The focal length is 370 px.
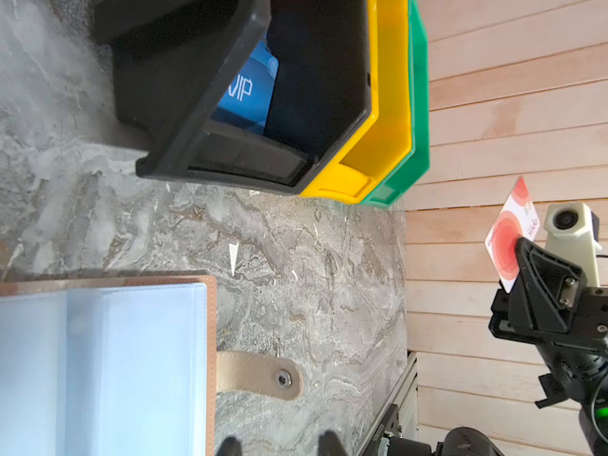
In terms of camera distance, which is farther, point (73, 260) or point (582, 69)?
point (582, 69)

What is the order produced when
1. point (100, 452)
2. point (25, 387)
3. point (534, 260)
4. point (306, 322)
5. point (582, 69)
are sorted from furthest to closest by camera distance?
point (582, 69) → point (534, 260) → point (306, 322) → point (100, 452) → point (25, 387)

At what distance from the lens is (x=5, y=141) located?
115 mm

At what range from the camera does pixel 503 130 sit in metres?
0.727

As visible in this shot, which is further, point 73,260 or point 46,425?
point 73,260

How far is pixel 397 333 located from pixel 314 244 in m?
0.360

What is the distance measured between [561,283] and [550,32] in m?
0.544

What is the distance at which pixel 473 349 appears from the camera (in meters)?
0.751

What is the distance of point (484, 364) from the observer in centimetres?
74.3

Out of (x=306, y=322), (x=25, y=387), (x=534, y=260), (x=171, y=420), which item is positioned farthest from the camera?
(x=534, y=260)

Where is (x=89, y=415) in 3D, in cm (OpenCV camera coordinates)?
(-7.9, 6.4, 12.6)

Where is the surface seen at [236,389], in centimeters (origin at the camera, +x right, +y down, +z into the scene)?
(-4.0, 8.8, 20.6)

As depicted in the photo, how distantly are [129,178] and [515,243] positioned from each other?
1.023ft

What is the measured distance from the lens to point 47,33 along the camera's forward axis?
12.9cm

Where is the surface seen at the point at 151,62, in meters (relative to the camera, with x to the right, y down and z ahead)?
(-0.060, -0.059, 0.140)

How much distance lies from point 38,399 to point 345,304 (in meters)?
0.319

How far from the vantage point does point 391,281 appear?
600 mm

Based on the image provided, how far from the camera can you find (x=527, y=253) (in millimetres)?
329

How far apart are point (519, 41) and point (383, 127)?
1.813 ft

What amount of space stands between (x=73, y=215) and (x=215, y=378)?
11.0cm

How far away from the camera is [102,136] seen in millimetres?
147

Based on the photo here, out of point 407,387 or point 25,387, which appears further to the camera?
point 407,387

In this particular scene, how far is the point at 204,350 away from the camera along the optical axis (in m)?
0.185
